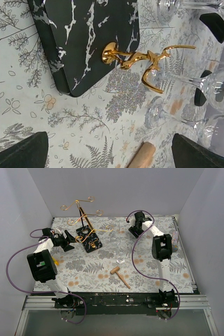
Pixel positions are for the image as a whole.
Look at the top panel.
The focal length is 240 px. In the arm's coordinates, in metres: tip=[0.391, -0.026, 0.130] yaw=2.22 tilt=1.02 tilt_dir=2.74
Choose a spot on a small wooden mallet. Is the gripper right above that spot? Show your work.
Small wooden mallet: at (140, 159)
Going straight down, the gripper lands at: (8, 99)
Error right in the picture: about 0.230 m
Error up in the picture: about -0.201 m
Picture right, in the arm's axes = (cos(yaw), sin(yaw)) = (cos(2.22), sin(2.22)) = (-0.605, 0.797)
Picture up, in the arm's axes = (-sin(yaw), cos(yaw)) = (-0.797, -0.605)
Move = error right * picture right + error up * picture up = 0.230 * (-0.605, 0.797) + (-0.201) * (-0.797, -0.605) = (0.021, 0.305) m
New position = tip + move = (0.391, -0.026) + (0.021, 0.305) = (0.412, 0.279) m
Distance to move = sqrt(0.021^2 + 0.305^2) = 0.306 m
Lined up (within 0.02 m)? 0.306 >= 0.02, so no
